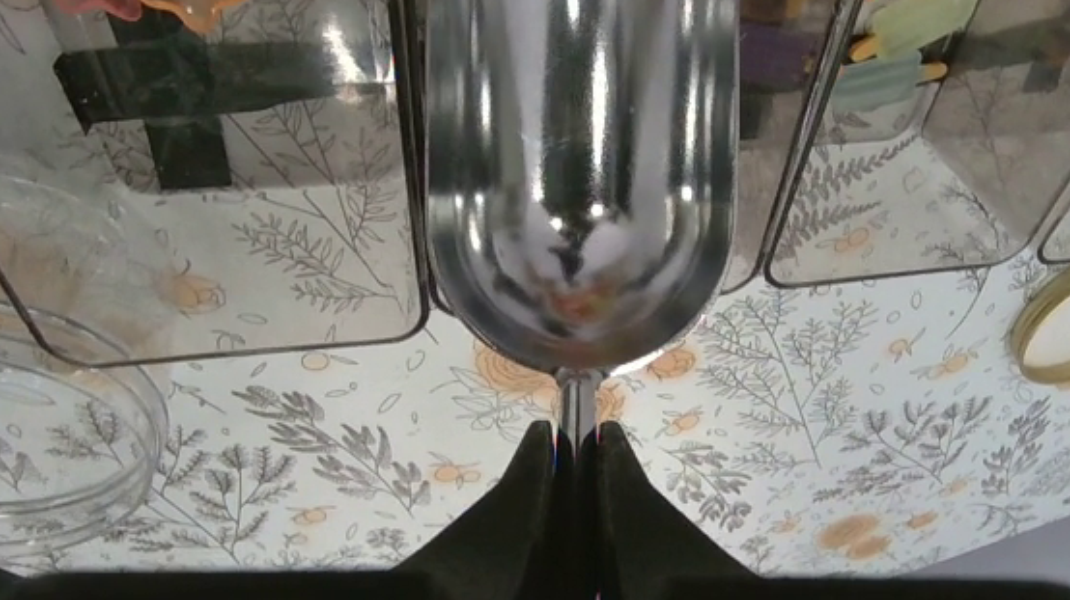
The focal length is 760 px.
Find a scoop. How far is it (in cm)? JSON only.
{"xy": [582, 70], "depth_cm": 12.1}
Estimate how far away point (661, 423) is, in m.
0.331
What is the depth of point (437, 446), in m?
0.308
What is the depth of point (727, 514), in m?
0.410
